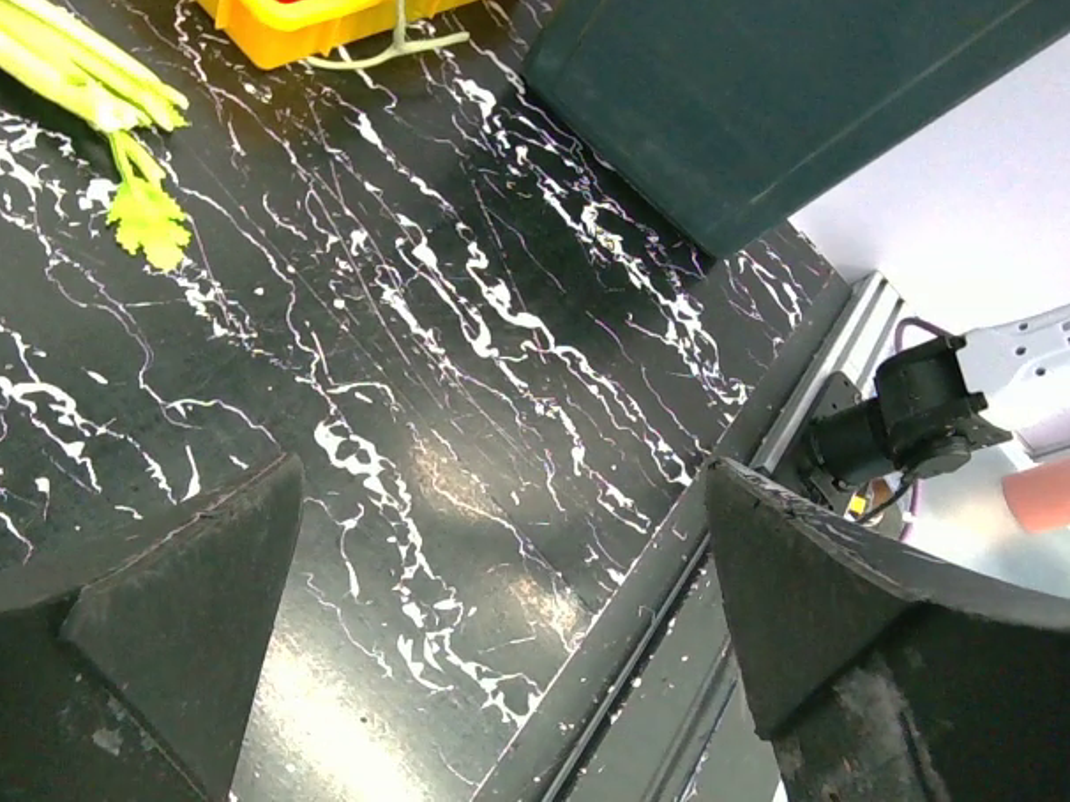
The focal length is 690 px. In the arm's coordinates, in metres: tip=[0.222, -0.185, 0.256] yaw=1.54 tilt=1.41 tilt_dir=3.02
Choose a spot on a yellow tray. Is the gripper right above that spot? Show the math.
Yellow tray: at (276, 32)
Spot straight below the gripper: (274, 642)
Error right in the picture ≈ -0.073 m
Error up in the picture ≈ 0.368 m
Picture right, in the arm's axes = (cos(yaw), sin(yaw)) = (cos(1.54), sin(1.54)) = (0.031, 1.000)
Picture up, in the arm's axes = (-sin(yaw), cos(yaw)) = (-1.000, 0.031)
Move = error right × picture right + error up × picture up = -0.073 × (0.031, 1.000) + 0.368 × (-1.000, 0.031) = (-0.370, -0.062) m
New position = tip + move = (0.222, -0.185) + (-0.370, -0.062) = (-0.148, -0.247) m
Length of the move = √((-0.370)² + (-0.062)²) = 0.375 m
Lined up (within 0.02 m)? 0.375 ≥ 0.02, so no
